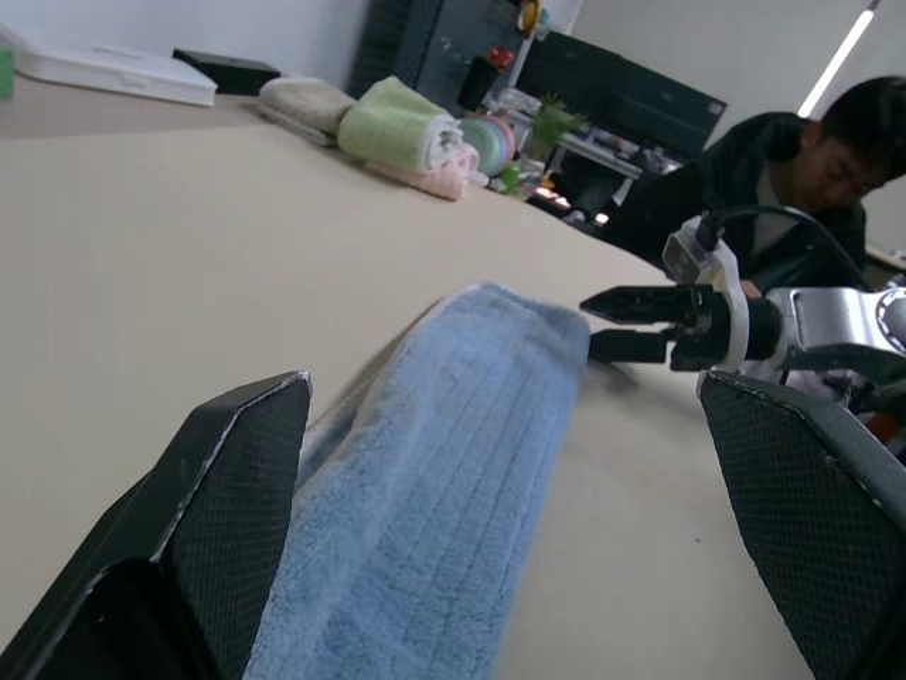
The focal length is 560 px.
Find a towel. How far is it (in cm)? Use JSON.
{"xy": [394, 128], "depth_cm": 64.8}
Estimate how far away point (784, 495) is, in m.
0.08
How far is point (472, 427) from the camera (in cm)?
28.8
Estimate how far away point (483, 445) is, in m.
0.28
